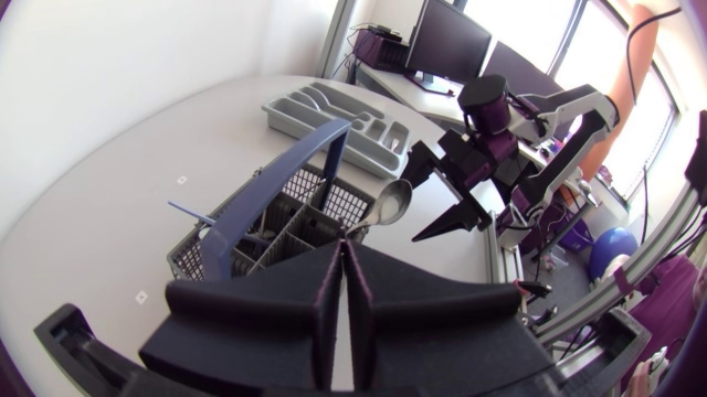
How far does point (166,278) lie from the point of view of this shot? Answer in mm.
263
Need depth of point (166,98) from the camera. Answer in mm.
543
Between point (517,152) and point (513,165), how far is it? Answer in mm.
2372
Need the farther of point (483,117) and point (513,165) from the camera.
point (513,165)
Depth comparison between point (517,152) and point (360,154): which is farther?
point (360,154)
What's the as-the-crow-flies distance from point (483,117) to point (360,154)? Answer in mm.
300
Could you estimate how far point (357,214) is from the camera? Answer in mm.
353
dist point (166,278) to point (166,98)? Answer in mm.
520
